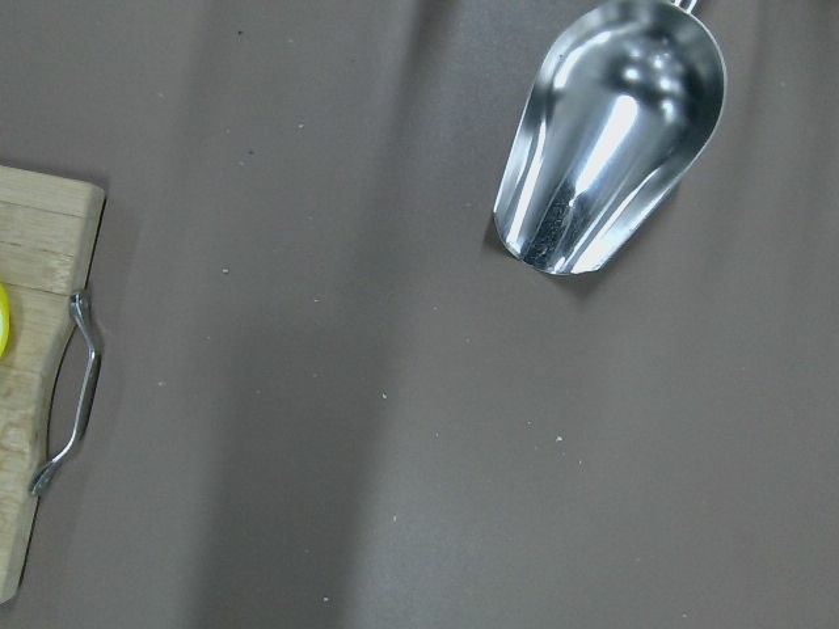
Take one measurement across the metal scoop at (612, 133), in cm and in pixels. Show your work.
Real size ≈ 9.4 cm
Endpoints: (527, 103), (692, 162)
Size in the image = √((692 - 527)² + (162 - 103)²) = 175 px
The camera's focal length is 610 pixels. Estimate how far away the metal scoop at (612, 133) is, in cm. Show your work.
Distance = focal length × real size / size in the image = 610 × 9.4 / 175 = 32.8 cm
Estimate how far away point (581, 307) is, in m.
0.35
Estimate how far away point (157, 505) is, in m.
0.35
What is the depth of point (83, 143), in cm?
36.0
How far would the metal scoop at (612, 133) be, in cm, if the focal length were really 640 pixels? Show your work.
Distance = focal length × real size / size in the image = 640 × 9.4 / 175 = 34.4 cm
